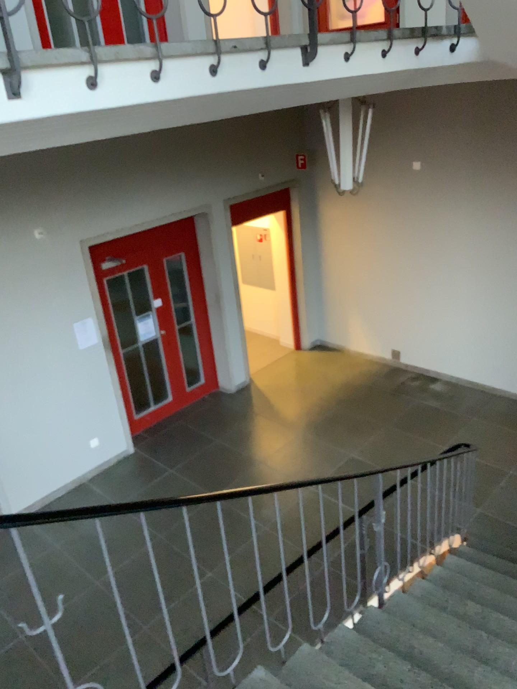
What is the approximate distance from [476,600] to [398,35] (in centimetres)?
330

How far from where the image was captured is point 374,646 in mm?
2811

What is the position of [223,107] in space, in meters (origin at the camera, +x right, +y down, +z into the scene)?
(-0.16, -1.07, 2.69)

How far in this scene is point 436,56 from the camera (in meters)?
3.24

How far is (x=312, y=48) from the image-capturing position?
2.74m

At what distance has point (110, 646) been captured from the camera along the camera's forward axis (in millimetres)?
4082

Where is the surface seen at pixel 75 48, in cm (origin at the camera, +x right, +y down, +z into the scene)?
(-62, -99, 198)

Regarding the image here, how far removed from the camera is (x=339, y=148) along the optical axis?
478 centimetres

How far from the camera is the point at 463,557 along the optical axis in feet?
13.6

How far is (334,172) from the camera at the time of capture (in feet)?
16.2

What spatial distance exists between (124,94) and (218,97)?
0.49 metres

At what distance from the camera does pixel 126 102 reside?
7.19 feet

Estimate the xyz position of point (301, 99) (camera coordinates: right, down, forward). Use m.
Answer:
(0.23, -1.25, 3.04)

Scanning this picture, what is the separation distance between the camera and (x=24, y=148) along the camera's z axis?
2.19 metres
